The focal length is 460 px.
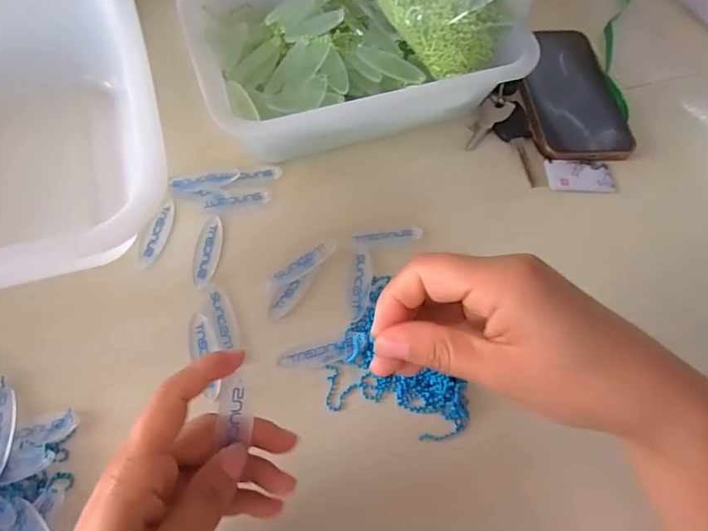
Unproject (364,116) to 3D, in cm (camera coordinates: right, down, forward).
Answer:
(0.7, -11.3, 35.2)

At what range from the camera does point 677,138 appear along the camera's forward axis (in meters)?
0.383

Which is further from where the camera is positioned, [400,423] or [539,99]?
[539,99]

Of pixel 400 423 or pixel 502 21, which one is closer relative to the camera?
pixel 400 423

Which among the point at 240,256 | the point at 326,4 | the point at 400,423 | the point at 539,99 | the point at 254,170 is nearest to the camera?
the point at 400,423

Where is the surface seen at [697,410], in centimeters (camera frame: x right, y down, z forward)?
(12.8, 5.5, 19.1)

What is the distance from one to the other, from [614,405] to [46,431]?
0.287 metres

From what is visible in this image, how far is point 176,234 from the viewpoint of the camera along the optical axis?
0.323 metres

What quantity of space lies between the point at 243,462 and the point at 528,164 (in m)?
0.308

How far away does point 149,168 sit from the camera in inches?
10.09

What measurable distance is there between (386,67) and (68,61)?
26.2cm

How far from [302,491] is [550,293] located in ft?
0.565

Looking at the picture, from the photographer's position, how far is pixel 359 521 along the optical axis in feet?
0.850

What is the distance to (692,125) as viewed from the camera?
1.256 feet

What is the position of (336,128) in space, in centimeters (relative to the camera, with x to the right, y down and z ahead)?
(-1.4, -10.4, 35.0)

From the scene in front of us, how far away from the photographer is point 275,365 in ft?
0.934

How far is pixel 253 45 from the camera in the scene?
36.9 cm

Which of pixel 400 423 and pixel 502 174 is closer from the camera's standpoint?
pixel 400 423

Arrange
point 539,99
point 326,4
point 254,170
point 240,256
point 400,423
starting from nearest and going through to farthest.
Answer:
1. point 400,423
2. point 240,256
3. point 254,170
4. point 326,4
5. point 539,99

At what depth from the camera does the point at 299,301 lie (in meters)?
0.309

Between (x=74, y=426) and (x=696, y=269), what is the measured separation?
45.0cm

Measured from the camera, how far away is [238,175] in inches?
13.84

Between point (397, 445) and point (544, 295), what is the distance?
14.0 cm
